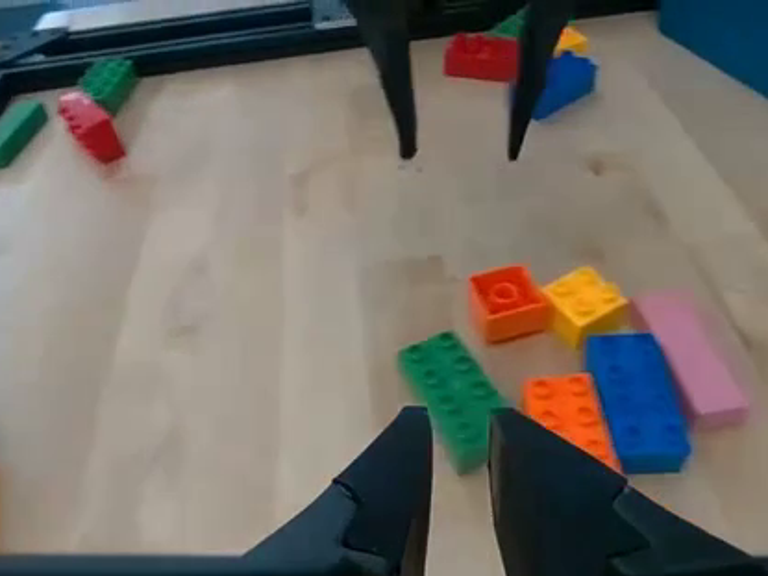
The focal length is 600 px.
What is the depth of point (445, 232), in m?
0.372
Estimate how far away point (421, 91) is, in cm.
48.3
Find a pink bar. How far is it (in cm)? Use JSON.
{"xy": [663, 308], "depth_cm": 30.3}
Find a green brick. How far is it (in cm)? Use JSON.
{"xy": [108, 82], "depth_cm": 49.4}
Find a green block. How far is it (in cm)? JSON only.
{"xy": [21, 121], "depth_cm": 47.8}
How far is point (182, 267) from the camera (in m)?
0.372
